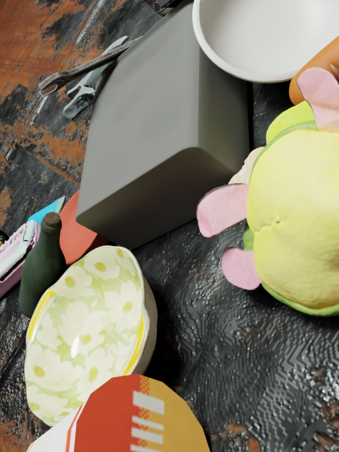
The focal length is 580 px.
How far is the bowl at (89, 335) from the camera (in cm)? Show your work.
Edge pixels: (123, 248), (50, 426)
Real size: about 19.8 cm
Size in pixels = sqrt((123 - 50)^2 + (426 - 248)^2) = 192 px
Depth = focal length * real size / size in pixels = 580 * 19.8 / 192 = 59.8 cm
